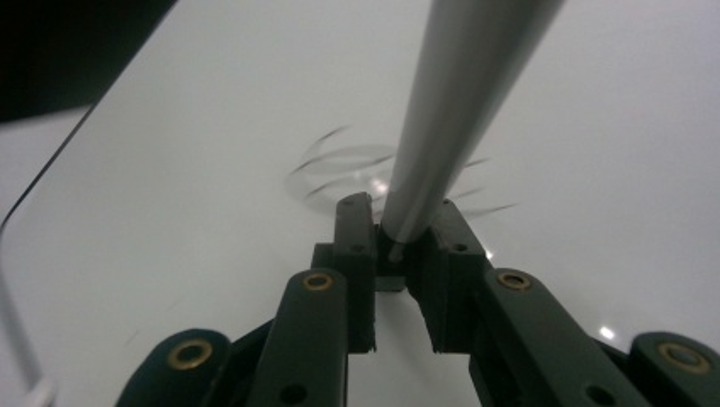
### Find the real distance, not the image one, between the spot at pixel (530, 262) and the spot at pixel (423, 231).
4.1 centimeters

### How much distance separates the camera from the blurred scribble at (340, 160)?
14.3 centimeters

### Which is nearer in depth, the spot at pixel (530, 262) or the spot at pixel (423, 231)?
the spot at pixel (423, 231)

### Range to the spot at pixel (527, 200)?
11.2 centimeters

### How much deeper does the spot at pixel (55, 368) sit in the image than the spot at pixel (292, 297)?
9.9 centimeters

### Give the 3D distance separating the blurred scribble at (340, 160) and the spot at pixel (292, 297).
8.4 centimeters

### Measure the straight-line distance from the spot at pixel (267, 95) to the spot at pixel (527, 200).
11.9 centimeters

